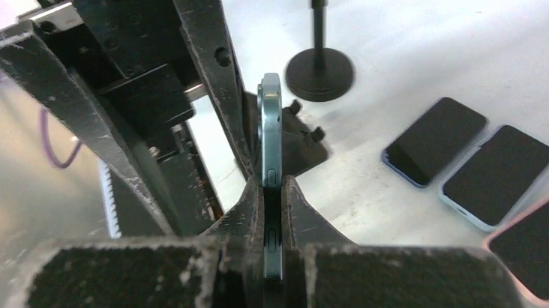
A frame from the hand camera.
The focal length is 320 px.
the phone at (427, 146) grip opening - 7.0 cm
deeper of the black stand at (319, 71) and the phone at (427, 146) - the black stand
Euclidean distance the black stand at (319, 71) to the phone at (427, 146) - 19.7 cm
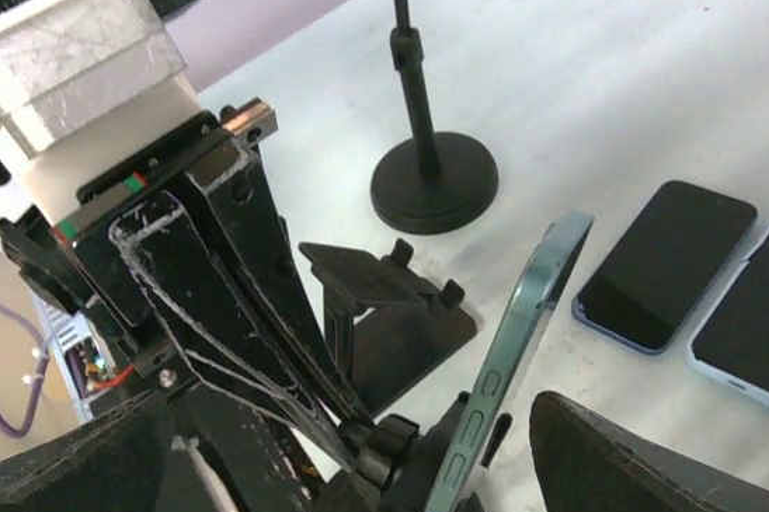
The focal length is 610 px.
deeper of the phone at (637, 299) and the black stand at (435, 180) - the black stand
Euclidean distance the black stand at (435, 180) to the phone at (637, 299) - 19.6 cm
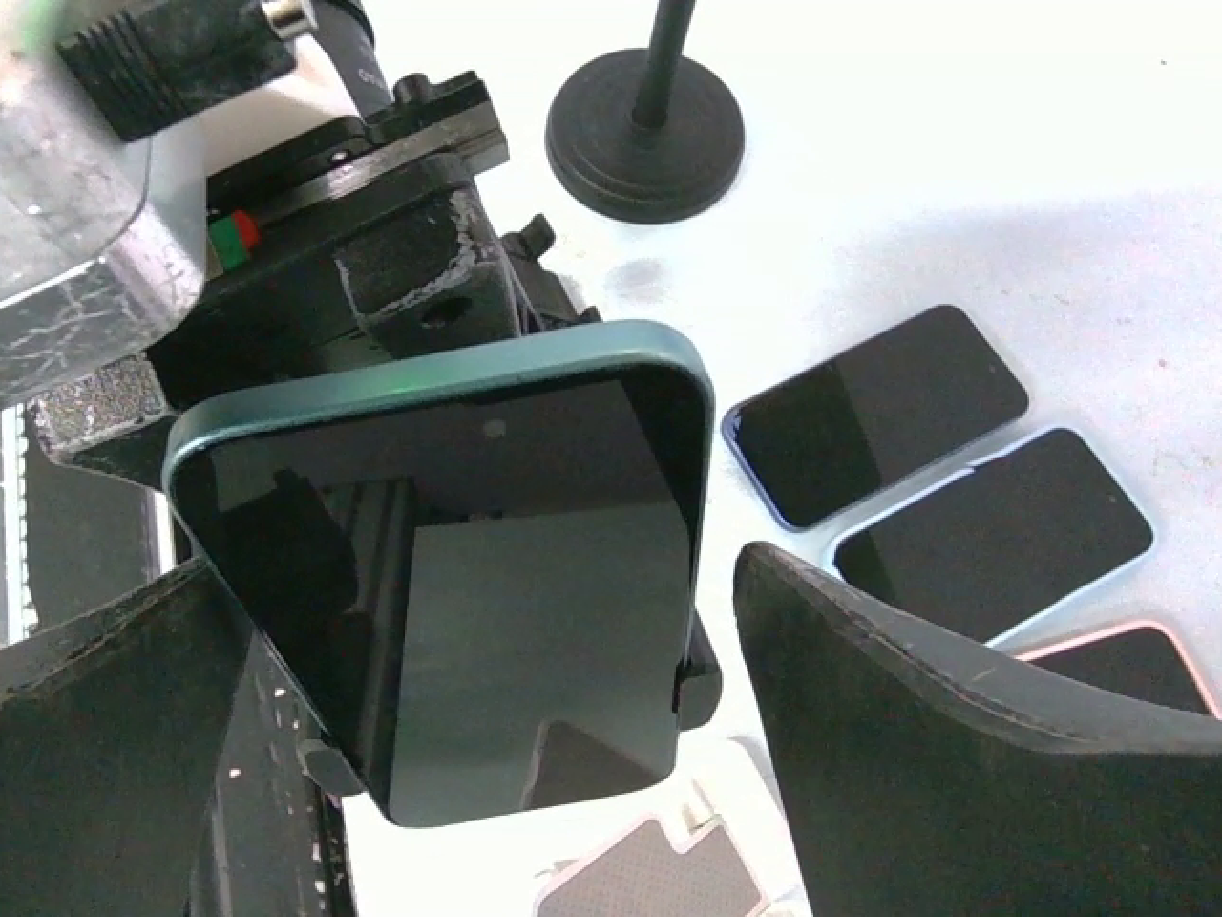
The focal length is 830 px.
Euclidean distance the black stand at (646, 128) to the phone at (917, 392) - 20.2 cm
